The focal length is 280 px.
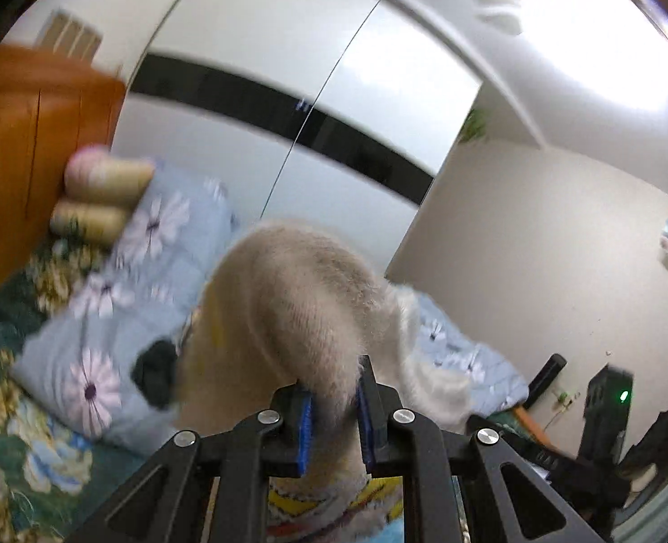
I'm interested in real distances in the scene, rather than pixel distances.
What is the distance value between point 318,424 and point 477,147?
9.789 ft

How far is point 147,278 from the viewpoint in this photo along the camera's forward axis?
1.998 ft

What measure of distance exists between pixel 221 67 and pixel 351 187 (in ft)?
3.52

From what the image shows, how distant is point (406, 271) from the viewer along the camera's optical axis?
289.2 centimetres

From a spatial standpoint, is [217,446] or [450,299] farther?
[450,299]

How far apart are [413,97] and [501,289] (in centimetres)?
163.0

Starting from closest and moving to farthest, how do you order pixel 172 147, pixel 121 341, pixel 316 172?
pixel 121 341 → pixel 172 147 → pixel 316 172

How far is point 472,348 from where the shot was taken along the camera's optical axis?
114.7 cm

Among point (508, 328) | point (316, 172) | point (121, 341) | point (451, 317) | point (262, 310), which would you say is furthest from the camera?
point (451, 317)

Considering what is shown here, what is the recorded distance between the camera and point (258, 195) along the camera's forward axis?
1.52 meters

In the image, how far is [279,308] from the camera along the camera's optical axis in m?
0.10

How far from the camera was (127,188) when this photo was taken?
26.25 inches

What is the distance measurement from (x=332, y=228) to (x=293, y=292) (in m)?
1.71

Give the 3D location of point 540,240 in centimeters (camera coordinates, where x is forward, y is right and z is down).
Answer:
(176.8, 165.2, -27.2)

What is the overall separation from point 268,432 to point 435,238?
9.236ft

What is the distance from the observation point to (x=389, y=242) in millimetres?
1993

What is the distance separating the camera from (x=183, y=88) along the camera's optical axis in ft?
3.47

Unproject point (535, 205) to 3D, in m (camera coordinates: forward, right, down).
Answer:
(1.826, 1.672, -0.578)

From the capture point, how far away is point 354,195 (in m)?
1.72

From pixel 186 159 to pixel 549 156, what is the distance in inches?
105.56

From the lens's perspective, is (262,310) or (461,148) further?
(461,148)

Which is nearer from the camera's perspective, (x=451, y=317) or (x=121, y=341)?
(x=121, y=341)

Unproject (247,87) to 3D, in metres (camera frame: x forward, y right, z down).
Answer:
(1.183, -0.450, -0.982)
